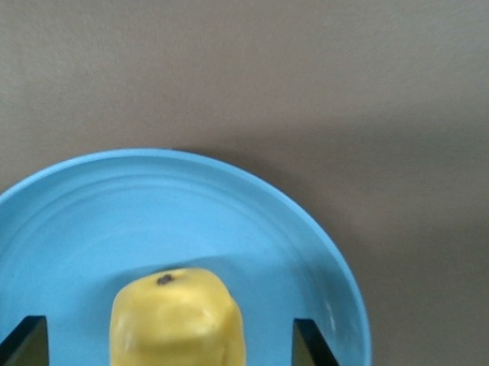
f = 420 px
Measure how far the plate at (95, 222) is from the gripper's fingertips.
=> 61 millimeters
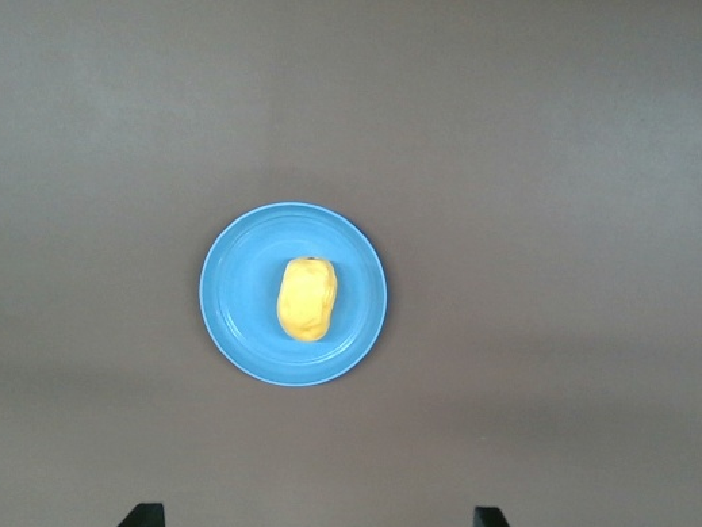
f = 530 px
Measure how far the plate at (245, 260) is from the gripper's fingertips.
=> 437 millimeters
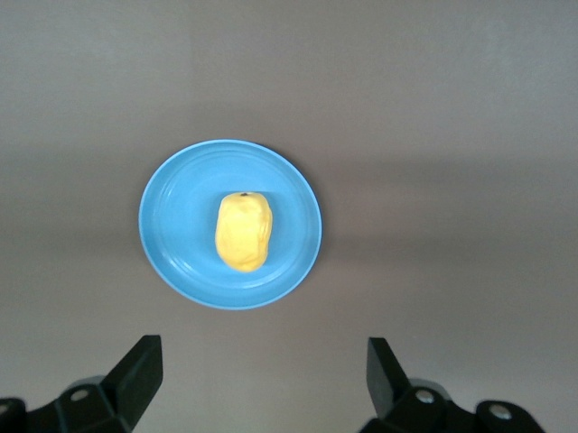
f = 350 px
Measure how far the plate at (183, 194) is from the gripper's fingertips.
=> 263 millimeters
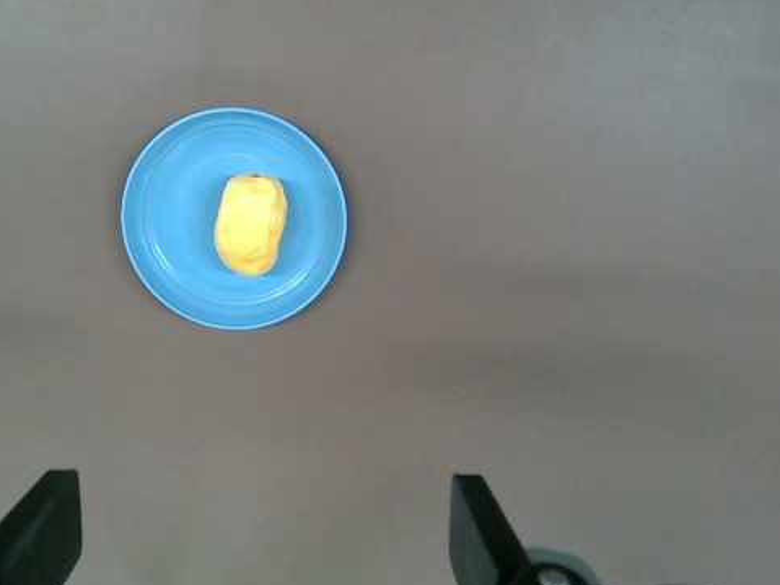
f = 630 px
Measure how far the plate at (176, 178) is from the gripper's fingertips.
=> 437 millimeters
